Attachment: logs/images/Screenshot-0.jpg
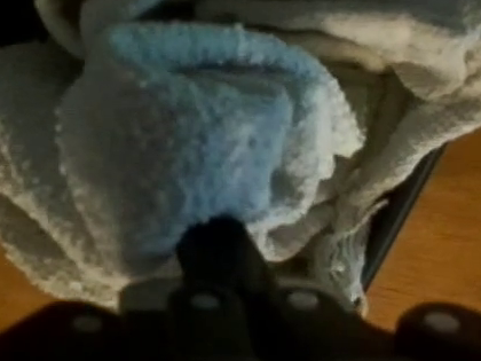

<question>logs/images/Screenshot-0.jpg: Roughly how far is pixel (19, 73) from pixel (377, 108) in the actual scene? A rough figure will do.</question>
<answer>81 mm.</answer>
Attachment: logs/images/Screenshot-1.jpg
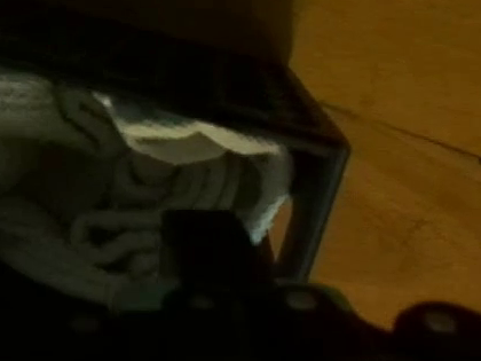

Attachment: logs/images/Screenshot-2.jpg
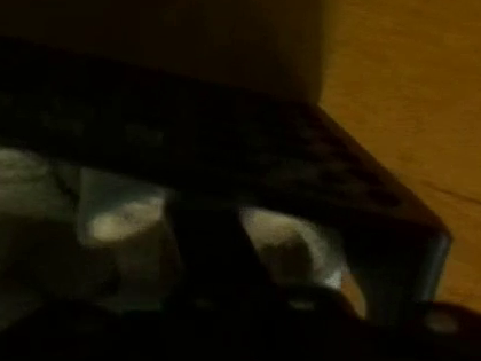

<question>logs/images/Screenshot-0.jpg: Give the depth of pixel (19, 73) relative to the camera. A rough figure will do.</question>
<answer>176 mm.</answer>
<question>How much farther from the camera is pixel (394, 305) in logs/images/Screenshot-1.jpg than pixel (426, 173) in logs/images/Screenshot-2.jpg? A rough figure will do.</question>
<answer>61 mm.</answer>
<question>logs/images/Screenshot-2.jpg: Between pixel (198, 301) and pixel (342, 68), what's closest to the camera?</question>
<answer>Pixel (198, 301).</answer>
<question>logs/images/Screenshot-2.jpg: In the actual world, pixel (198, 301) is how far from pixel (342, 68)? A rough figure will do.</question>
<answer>156 mm.</answer>
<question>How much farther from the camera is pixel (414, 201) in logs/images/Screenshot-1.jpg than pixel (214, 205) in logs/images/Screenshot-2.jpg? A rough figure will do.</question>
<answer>161 mm.</answer>
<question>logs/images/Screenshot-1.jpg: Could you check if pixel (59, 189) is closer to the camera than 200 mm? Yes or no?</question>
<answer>No.</answer>
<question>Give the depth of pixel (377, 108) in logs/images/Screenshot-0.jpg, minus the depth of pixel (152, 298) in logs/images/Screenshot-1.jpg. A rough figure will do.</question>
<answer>66 mm.</answer>
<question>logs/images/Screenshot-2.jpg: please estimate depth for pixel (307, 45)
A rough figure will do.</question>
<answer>270 mm.</answer>
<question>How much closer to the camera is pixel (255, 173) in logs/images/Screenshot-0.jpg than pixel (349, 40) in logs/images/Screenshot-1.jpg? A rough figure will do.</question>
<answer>155 mm.</answer>
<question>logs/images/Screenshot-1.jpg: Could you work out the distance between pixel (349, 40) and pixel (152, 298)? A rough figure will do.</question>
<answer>202 mm.</answer>
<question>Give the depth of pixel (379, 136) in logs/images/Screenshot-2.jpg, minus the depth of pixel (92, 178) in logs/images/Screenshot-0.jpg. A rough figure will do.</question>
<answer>124 mm.</answer>
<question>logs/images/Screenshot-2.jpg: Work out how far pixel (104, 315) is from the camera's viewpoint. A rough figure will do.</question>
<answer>124 mm.</answer>
